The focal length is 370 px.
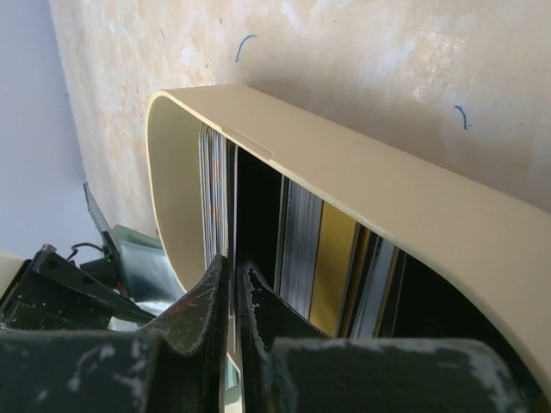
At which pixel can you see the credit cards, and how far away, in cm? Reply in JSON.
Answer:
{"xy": [300, 245], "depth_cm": 13.4}

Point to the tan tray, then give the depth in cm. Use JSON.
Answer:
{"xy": [396, 184], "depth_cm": 8.8}

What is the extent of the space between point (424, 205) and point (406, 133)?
3.8 centimetres

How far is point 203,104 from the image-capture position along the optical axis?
0.442ft

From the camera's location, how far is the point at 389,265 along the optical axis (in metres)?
0.108

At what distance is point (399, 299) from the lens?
4.28 inches

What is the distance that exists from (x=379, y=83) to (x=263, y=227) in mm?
65

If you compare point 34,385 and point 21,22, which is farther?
point 21,22

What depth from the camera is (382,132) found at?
0.119m

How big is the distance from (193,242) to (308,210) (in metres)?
0.099

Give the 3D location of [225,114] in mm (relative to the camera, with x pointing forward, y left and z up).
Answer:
(125, 17, 31)

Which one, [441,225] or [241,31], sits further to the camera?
[241,31]

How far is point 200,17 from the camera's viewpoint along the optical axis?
7.74 inches

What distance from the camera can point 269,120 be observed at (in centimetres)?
12.3

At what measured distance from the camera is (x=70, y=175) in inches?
32.87

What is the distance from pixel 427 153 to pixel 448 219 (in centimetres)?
3.8

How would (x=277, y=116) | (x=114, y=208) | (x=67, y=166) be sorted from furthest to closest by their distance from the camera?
(x=67, y=166) > (x=114, y=208) > (x=277, y=116)

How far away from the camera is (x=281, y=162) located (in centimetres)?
9.5

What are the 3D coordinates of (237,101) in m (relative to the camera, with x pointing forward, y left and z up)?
(0.141, 0.015, 0.040)
